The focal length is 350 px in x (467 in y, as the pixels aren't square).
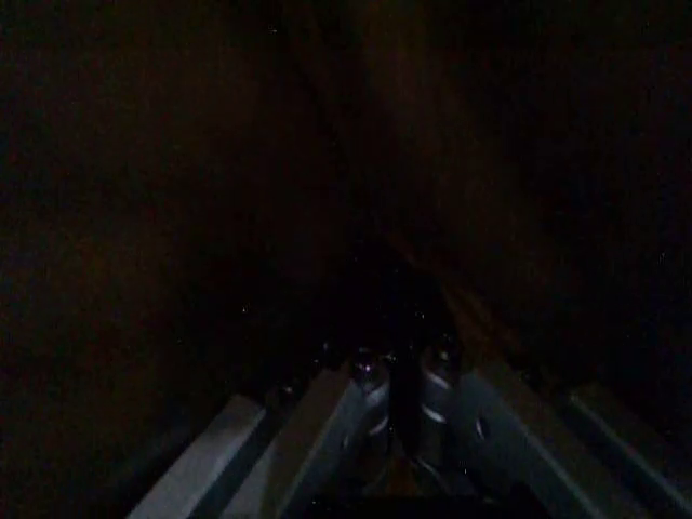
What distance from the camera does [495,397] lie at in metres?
0.071

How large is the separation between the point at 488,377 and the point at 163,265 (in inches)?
3.72

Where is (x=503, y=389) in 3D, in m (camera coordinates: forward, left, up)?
(0.071, -0.033, -0.020)

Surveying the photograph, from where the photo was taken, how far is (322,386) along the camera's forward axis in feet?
0.259

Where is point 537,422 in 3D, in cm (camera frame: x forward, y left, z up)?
(6.5, -3.7, -2.3)

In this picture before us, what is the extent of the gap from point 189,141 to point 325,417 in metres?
0.076

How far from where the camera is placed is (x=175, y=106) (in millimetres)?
107

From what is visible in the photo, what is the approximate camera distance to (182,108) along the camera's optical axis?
107 mm

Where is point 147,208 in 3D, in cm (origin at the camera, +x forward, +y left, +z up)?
(10.5, 5.8, 1.2)

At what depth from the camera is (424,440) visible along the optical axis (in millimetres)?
92

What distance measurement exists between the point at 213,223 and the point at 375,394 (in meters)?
0.066

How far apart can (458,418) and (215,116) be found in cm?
9.5

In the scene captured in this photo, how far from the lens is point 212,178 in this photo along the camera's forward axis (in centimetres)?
11.1

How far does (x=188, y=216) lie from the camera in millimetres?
109

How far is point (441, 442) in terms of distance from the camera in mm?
90

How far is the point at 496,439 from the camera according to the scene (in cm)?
7.2
